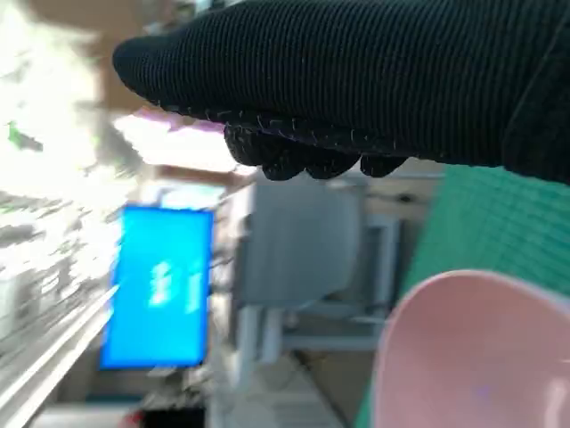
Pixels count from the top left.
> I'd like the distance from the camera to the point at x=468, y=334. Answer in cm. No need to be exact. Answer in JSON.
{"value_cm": 21}
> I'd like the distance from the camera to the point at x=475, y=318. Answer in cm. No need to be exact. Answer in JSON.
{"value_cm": 20}
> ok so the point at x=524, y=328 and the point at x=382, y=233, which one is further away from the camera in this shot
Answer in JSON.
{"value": "point at x=382, y=233"}
